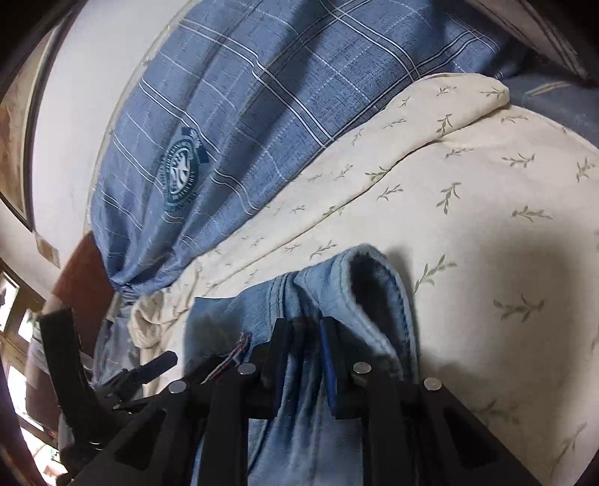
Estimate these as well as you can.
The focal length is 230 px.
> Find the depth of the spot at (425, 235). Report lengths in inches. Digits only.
4.7
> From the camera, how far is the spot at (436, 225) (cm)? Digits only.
11.5
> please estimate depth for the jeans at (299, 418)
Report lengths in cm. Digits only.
9.7
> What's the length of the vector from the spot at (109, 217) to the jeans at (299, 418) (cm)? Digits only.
67.9
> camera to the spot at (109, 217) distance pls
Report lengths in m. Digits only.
0.457
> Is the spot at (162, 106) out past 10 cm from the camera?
yes
